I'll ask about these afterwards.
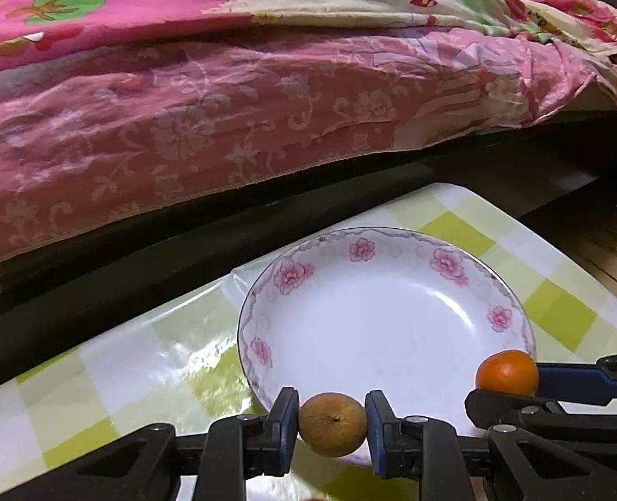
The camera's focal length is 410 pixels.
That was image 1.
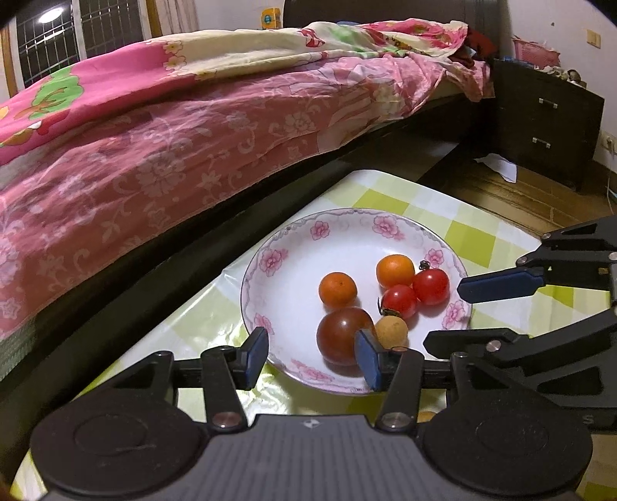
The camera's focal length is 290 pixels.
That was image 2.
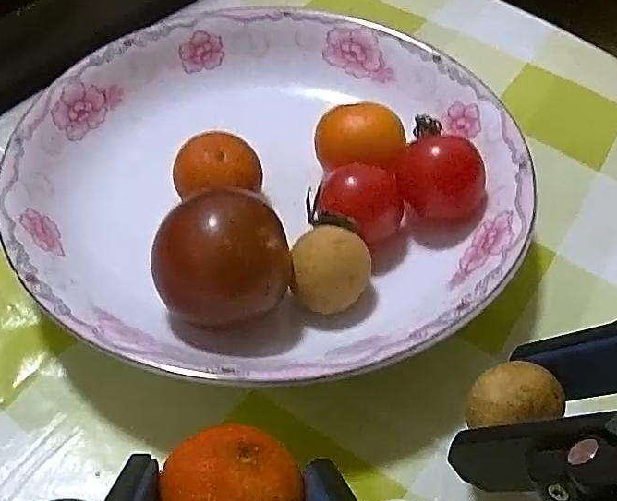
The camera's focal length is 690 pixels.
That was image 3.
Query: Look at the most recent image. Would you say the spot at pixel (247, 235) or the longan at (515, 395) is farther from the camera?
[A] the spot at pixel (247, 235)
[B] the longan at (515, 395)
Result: [A]
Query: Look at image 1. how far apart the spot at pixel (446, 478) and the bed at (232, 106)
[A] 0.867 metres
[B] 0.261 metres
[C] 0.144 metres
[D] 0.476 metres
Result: [B]
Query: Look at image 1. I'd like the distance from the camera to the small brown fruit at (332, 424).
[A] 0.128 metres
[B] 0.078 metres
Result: [A]
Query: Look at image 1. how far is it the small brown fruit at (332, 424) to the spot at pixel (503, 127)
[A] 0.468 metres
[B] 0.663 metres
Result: [A]
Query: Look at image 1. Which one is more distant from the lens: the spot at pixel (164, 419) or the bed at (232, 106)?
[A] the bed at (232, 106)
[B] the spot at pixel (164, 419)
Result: [A]
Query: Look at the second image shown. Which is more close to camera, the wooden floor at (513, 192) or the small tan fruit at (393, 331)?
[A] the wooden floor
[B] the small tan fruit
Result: [B]
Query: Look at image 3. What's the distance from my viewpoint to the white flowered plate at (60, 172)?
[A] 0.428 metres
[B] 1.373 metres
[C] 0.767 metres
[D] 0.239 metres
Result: [D]
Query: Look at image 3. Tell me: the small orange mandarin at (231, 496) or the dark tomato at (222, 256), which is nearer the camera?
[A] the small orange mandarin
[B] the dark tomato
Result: [A]
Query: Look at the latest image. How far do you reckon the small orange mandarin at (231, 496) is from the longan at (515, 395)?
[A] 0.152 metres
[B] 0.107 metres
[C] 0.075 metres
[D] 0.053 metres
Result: [C]
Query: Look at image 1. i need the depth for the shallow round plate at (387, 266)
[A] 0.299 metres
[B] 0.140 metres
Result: [A]
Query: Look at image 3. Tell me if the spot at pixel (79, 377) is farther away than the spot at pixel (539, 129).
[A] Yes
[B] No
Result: [B]
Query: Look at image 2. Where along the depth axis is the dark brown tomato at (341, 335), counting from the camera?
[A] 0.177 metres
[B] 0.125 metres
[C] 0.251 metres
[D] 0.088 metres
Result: [A]
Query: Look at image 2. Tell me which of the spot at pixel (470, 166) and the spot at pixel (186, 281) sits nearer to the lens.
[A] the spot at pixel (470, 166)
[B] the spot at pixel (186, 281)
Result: [B]
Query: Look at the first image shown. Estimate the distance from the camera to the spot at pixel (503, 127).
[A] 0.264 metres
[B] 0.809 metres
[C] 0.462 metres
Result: [C]
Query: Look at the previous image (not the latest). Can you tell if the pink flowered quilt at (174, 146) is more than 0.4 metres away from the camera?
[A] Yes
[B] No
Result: [B]
